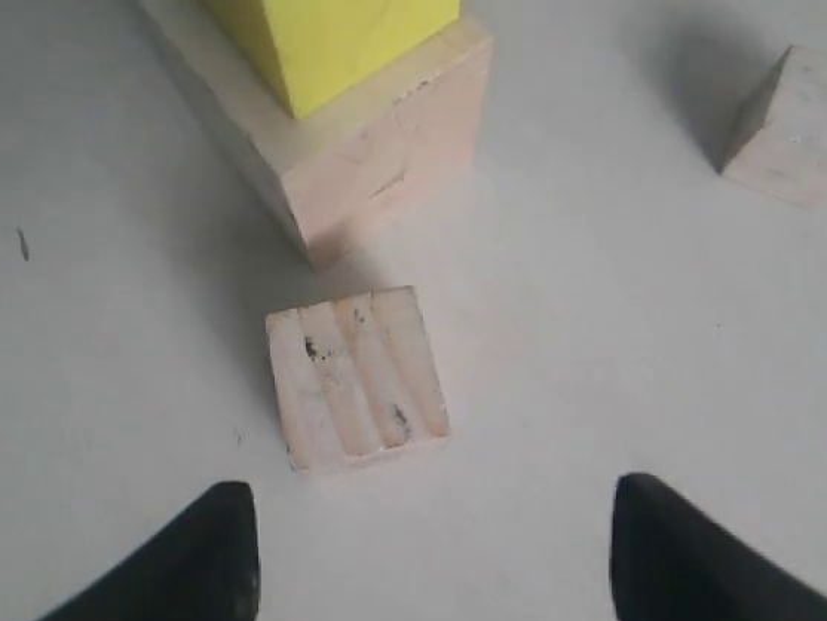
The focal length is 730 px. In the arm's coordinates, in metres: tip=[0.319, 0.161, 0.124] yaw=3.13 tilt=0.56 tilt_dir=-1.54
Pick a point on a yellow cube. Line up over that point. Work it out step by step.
Yellow cube: at (311, 48)
Going straight down, the gripper lands at: (431, 503)
Offset right in the image ≈ -0.032 m
Offset up in the image ≈ 0.118 m
Image right, in the arm's axes = (cos(yaw), sin(yaw)) = (cos(3.13), sin(3.13)) = (-1.000, 0.012)
Image up, in the arm's axes = (-sin(yaw), cos(yaw)) = (-0.012, -1.000)
Move = offset right × image right + offset up × image up = -0.032 × (-1.000, 0.012) + 0.118 × (-0.012, -1.000) = (0.031, -0.118) m
Goal = tip + move = (0.319, 0.161) + (0.031, -0.118) = (0.350, 0.043) m
Distance to move = √(0.031² + (-0.118)²) = 0.122 m
Already lined up (within 0.02 m)? 0.122 ≥ 0.02, so no
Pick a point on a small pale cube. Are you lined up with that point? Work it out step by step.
Small pale cube: at (805, 132)
Going straight down, the gripper lands at: (431, 503)
Offset right in the image ≈ 0.131 m
Offset up in the image ≈ 0.132 m
Image right, in the arm's axes = (cos(yaw), sin(yaw)) = (cos(3.13), sin(3.13)) = (-1.000, 0.012)
Image up, in the arm's axes = (-sin(yaw), cos(yaw)) = (-0.012, -1.000)
Move = offset right × image right + offset up × image up = 0.131 × (-1.000, 0.012) + 0.132 × (-0.012, -1.000) = (-0.133, -0.130) m
Goal = tip + move = (0.319, 0.161) + (-0.133, -0.130) = (0.186, 0.031) m
Distance to move = √((-0.133)² + (-0.130)²) = 0.186 m
Lined up (within 0.02 m)? 0.186 ≥ 0.02, so no
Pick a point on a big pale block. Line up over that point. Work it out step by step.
Big pale block: at (354, 363)
Going straight down, the gripper lands at: (431, 503)
Offset right in the image ≈ -0.025 m
Offset up in the image ≈ 0.044 m
Image right, in the arm's axes = (cos(yaw), sin(yaw)) = (cos(3.13), sin(3.13)) = (-1.000, 0.012)
Image up, in the arm's axes = (-sin(yaw), cos(yaw)) = (-0.012, -1.000)
Move = offset right × image right + offset up × image up = -0.025 × (-1.000, 0.012) + 0.044 × (-0.012, -1.000) = (0.024, -0.044) m
Goal = tip + move = (0.319, 0.161) + (0.024, -0.044) = (0.343, 0.117) m
Distance to move = √(0.024² + (-0.044)²) = 0.050 m
Already lined up (within 0.02 m)? 0.050 ≥ 0.02, so no
